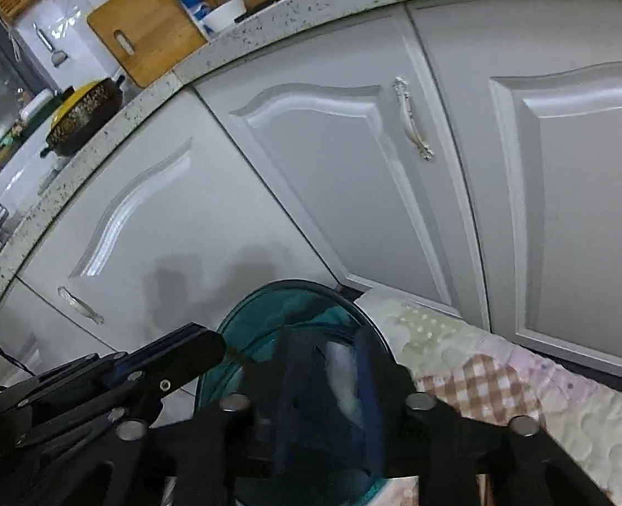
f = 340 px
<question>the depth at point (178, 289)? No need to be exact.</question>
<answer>64 centimeters</answer>
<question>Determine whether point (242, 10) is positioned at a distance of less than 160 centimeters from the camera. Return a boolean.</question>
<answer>true</answer>
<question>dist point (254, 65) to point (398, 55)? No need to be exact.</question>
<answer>22 centimeters</answer>
